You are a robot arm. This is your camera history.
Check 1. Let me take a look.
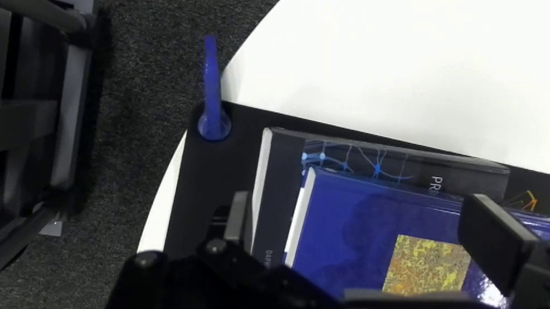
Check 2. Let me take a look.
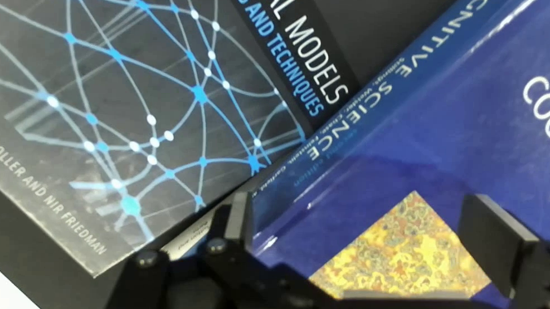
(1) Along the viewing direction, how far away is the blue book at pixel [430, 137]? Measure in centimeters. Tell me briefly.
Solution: 15.0cm, roughly.
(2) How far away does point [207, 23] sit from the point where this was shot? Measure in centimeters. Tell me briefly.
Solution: Close to 16.7cm.
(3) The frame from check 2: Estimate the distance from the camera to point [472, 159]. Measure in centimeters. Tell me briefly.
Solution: About 15.5cm.
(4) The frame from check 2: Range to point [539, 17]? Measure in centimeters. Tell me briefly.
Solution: Around 13.8cm.
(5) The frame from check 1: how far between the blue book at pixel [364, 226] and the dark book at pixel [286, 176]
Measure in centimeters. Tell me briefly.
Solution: Roughly 7.6cm.
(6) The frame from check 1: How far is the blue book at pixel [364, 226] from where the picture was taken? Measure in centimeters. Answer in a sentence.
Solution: The blue book at pixel [364, 226] sits about 30.2cm away.
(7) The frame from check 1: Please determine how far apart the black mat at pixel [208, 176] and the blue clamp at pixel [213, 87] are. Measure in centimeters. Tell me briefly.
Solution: 8.7cm
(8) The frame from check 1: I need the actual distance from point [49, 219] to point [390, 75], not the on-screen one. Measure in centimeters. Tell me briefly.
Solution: Looks like 83.0cm.
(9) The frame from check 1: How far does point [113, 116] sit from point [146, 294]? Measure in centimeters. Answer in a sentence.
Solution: I'd say 102.6cm.
